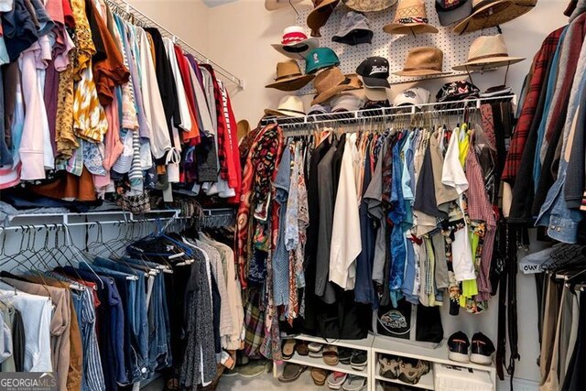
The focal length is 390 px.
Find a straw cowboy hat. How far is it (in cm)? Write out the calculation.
Pixel: (488, 54)
Edges: (451, 68), (523, 57)
Apparent size = sqrt((523 - 451)^2 + (68 - 57)^2) = 73 px
Real size: about 34.0 cm
Depth = focal length * real size / apparent size = 390 * 34.0 / 73 = 181.6 cm
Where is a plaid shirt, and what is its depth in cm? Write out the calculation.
Pixel: (530, 105)
Edges: (506, 180), (558, 28)
Apparent size = sqrt((558 - 506)^2 + (180 - 28)^2) = 161 px
Real size: about 59.8 cm
Depth = focal length * real size / apparent size = 390 * 59.8 / 161 = 144.9 cm
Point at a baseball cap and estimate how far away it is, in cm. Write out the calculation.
Pixel: (412, 97)
Edges: (393, 101), (429, 93)
Apparent size = sqrt((429 - 393)^2 + (101 - 93)^2) = 37 px
Real size: about 18.8 cm
Depth = focal length * real size / apparent size = 390 * 18.8 / 37 = 198.2 cm
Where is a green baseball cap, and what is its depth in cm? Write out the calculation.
Pixel: (320, 59)
Edges: (305, 64), (336, 55)
Apparent size = sqrt((336 - 305)^2 + (64 - 55)^2) = 32 px
Real size: about 18.3 cm
Depth = focal length * real size / apparent size = 390 * 18.3 / 32 = 223.0 cm
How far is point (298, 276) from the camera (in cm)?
189.6
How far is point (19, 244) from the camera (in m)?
1.52
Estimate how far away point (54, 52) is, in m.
1.20
